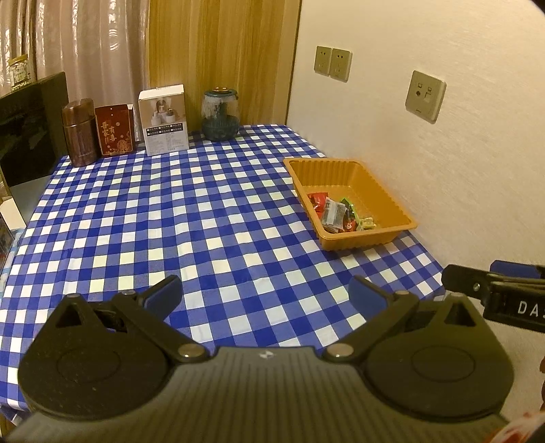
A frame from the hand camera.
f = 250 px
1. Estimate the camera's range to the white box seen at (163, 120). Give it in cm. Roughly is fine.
65 centimeters
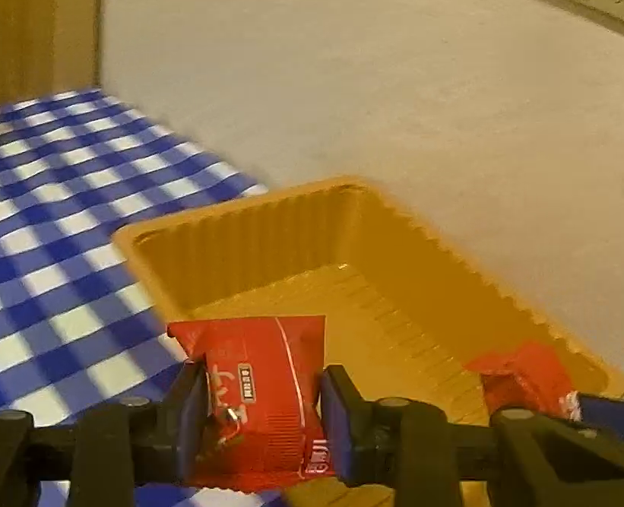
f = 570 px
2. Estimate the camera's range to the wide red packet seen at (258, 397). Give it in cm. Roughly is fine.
14 centimeters
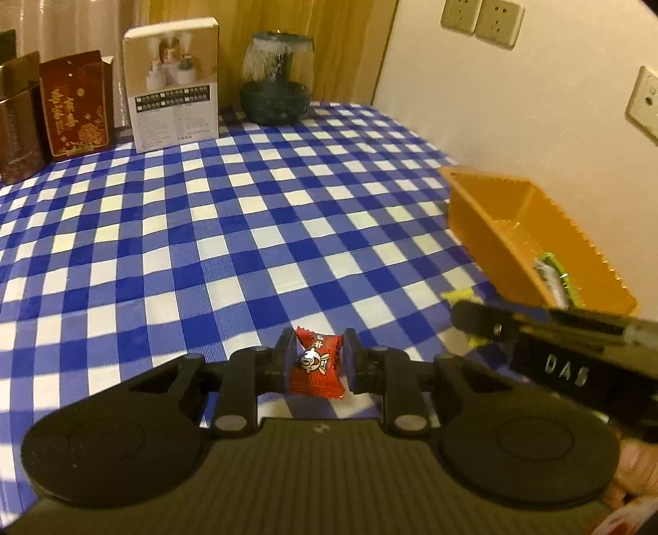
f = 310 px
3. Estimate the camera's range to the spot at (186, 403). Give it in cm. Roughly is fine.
7 centimeters
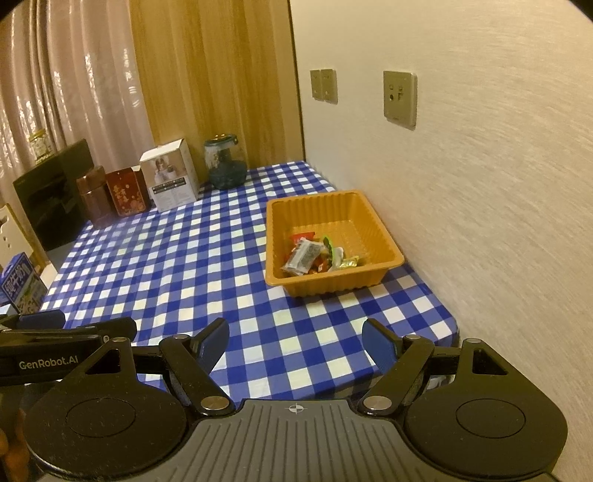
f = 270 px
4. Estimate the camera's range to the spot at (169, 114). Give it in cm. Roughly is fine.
75 centimeters
